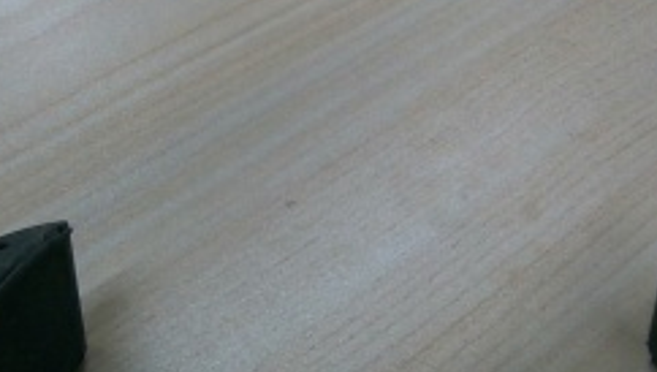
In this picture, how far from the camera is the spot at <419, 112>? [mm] 121mm
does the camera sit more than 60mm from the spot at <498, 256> Yes
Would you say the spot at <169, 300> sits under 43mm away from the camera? No
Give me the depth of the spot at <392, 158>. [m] 0.12m
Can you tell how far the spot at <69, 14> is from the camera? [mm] 130mm
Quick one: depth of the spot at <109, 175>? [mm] 111mm
